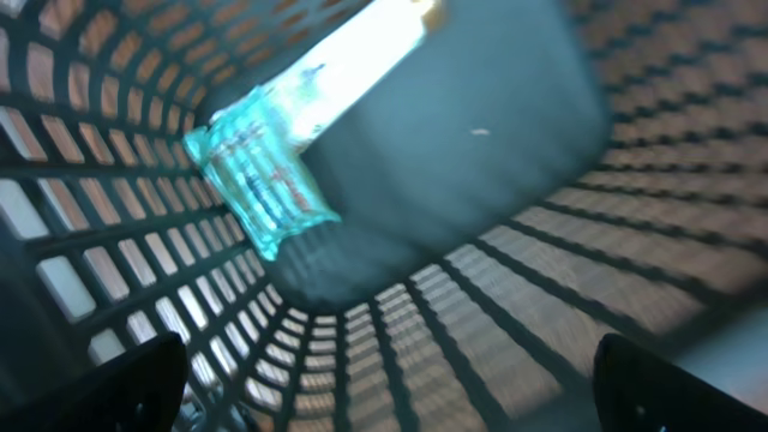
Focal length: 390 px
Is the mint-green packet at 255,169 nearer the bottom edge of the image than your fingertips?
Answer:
No.
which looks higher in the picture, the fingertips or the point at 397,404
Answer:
The fingertips.
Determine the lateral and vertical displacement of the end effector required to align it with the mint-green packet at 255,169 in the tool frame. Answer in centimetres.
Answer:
10.5 cm to the left; 3.2 cm down.
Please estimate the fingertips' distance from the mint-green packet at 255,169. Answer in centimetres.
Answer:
Around 25.4 cm.
